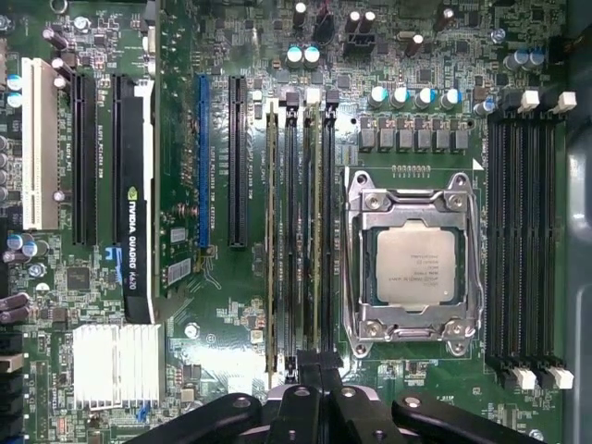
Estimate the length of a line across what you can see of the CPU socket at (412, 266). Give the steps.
True span ≈ 8.3 cm
Endpoints: (412, 190), (412, 340)
Apparent span = 340 - 190 = 150 px
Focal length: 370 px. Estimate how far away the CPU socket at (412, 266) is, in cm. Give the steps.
Distance = focal length · true span / apparent span = 370 · 8.3 / 150 = 20.5 cm
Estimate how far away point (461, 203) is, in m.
0.199
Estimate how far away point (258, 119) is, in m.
0.200
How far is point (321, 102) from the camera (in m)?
0.200
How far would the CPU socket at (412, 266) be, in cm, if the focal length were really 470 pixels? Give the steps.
Distance = focal length · true span / apparent span = 470 · 8.3 / 150 = 26.0 cm
